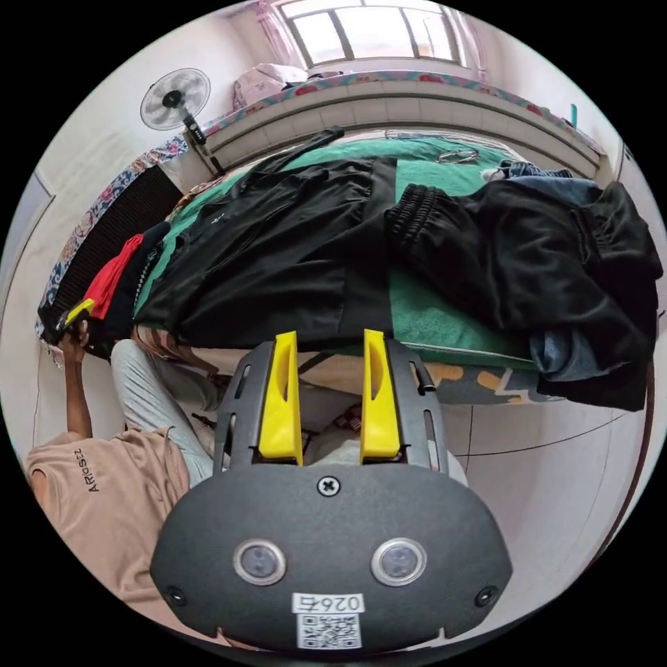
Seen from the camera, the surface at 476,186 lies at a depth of 30.5 centimetres.
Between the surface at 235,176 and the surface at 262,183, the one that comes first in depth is the surface at 262,183.
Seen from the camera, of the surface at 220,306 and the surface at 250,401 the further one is the surface at 220,306.
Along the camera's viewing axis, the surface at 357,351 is 25.6 centimetres out.
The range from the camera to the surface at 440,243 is 22.6 centimetres.
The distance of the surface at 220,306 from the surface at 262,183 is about 48.6 centimetres.
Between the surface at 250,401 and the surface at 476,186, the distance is 58.2 centimetres.
